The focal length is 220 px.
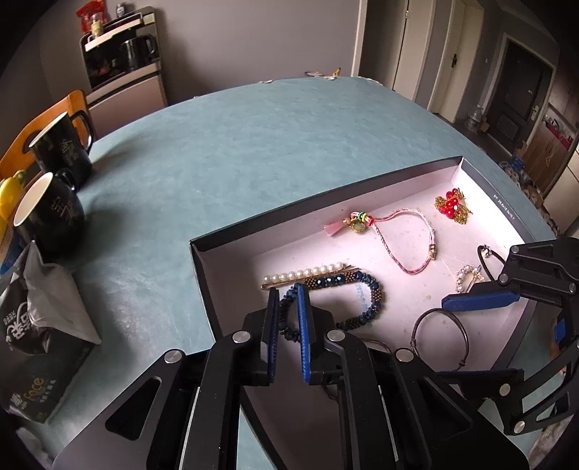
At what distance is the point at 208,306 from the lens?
0.103 metres

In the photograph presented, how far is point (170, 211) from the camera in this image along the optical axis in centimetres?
18.7

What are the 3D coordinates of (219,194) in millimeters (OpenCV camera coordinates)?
(-66, -42, 199)

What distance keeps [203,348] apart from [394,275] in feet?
0.466

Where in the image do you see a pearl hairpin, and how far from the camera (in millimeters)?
(304, 273), 151 millimeters

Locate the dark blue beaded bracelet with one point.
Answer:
(376, 297)

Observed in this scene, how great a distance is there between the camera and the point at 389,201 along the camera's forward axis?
186 millimetres

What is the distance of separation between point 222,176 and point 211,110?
0.659 ft

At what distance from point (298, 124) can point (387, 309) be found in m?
0.259

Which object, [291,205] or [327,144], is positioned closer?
[291,205]

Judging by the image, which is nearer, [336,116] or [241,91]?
[336,116]

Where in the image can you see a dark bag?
(36, 344)

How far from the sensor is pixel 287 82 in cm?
41.0

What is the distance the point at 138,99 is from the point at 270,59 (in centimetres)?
82.0

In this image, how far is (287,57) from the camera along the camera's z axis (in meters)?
1.038

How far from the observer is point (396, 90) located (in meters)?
1.803

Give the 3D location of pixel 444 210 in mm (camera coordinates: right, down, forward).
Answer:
(157, -29, 185)

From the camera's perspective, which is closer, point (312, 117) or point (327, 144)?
point (327, 144)

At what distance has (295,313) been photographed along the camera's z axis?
136 millimetres

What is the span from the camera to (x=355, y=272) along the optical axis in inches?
5.88
